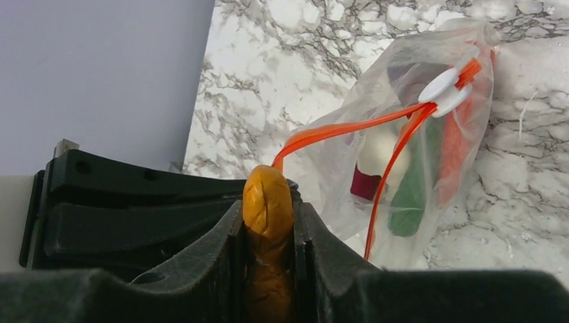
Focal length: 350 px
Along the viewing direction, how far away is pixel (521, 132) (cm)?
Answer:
Approximately 29.2 cm.
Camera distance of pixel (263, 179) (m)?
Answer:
Somewhere near 0.114 m.
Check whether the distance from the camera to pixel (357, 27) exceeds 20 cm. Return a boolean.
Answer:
True
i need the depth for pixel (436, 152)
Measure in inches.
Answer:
Looks like 11.3 in.
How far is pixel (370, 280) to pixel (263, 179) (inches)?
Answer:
They're about 3.2 in apart.
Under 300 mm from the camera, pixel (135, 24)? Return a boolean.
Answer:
False
